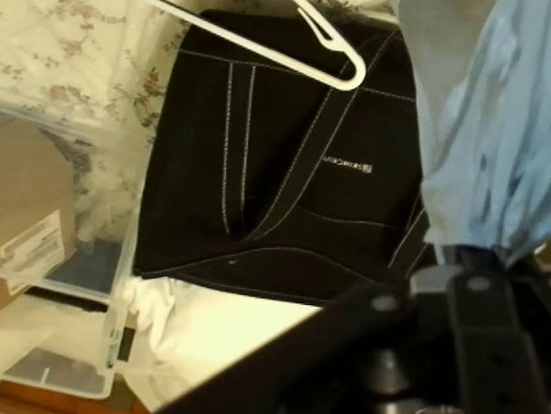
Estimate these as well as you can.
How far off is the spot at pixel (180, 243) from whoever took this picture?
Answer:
84.7 centimeters.
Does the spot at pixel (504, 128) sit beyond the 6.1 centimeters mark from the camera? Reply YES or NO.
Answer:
YES.
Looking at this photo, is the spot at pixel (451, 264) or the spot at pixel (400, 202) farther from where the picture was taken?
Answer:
The spot at pixel (400, 202).
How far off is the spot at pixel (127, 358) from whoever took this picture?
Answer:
107.2 centimeters.
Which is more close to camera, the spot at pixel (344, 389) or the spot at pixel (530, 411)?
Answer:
The spot at pixel (530, 411).
